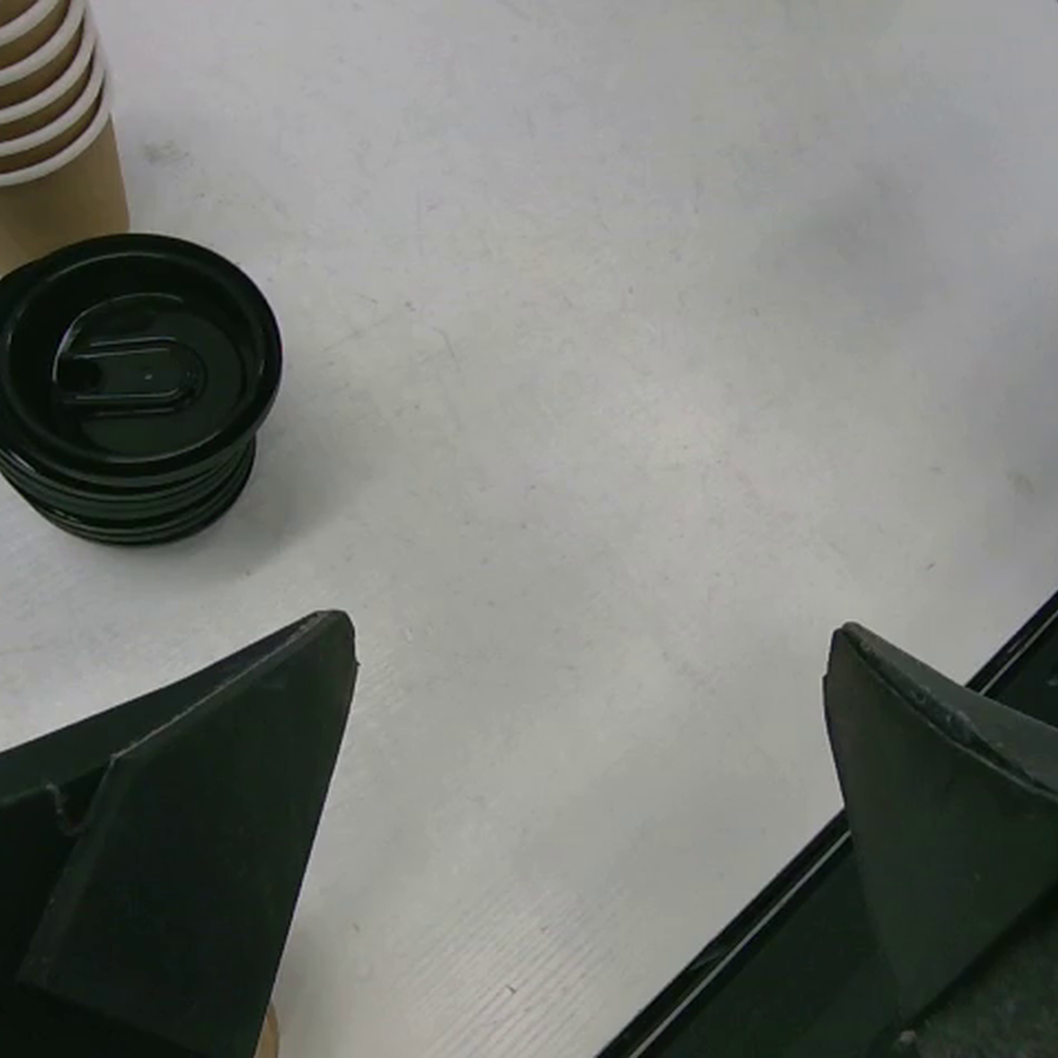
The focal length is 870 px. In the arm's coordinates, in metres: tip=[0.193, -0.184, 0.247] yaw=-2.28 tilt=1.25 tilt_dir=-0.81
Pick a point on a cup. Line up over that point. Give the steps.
Cup: at (9, 87)
Going straight down, the gripper lands at: (448, 762)
Gap right in the picture ≈ -0.164 m
Gap up in the picture ≈ 0.186 m
Picture right, in the arm's axes = (cos(yaw), sin(yaw)) = (cos(-2.28), sin(-2.28)) = (-0.651, -0.759)
Picture up, in the arm's axes = (-sin(yaw), cos(yaw)) = (0.759, -0.651)
Move = gap right × picture right + gap up × picture up = -0.164 × (-0.651, -0.759) + 0.186 × (0.759, -0.651) = (0.248, 0.003) m
Goal = tip + move = (0.193, -0.184) + (0.248, 0.003) = (0.441, -0.181) m
Distance to move = √(0.248² + 0.003²) = 0.248 m
Lined up already (within 0.02 m)? 0.248 ≥ 0.02, so no
